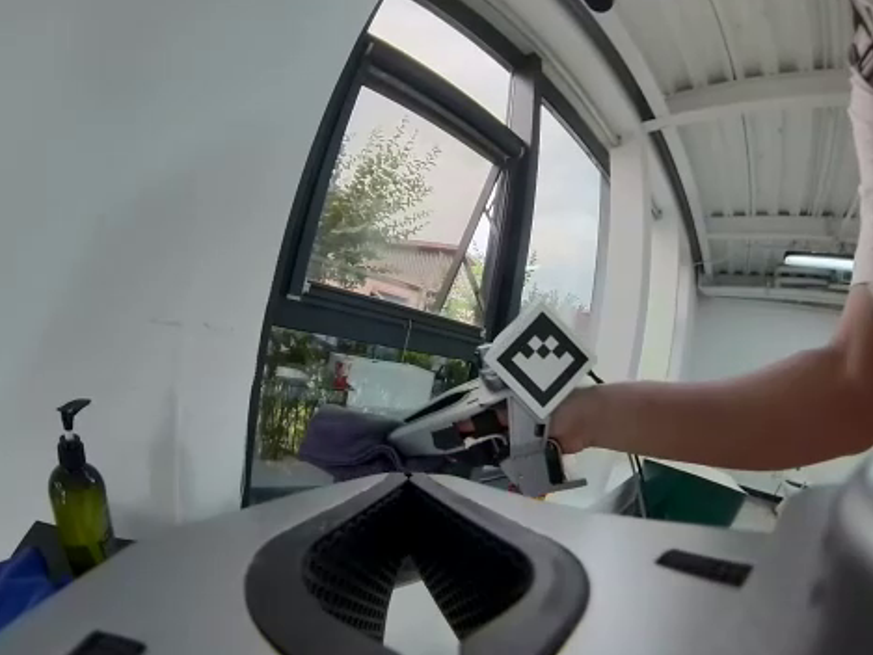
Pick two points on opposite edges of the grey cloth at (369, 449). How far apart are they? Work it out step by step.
Real size ≈ 15.4 cm
Opposite edges: (304, 435), (459, 469)
Apparent size = √((459 - 304)² + (469 - 435)²) = 159 px
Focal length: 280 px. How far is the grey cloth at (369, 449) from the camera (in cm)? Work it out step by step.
Distance = focal length · real size / apparent size = 280 · 15.4 / 159 = 27.1 cm
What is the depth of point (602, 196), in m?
1.638
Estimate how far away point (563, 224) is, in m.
1.376
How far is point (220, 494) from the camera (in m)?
0.359
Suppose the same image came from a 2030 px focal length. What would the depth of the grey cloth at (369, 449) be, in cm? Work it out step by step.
Distance = focal length · real size / apparent size = 2030 · 15.4 / 159 = 196.6 cm
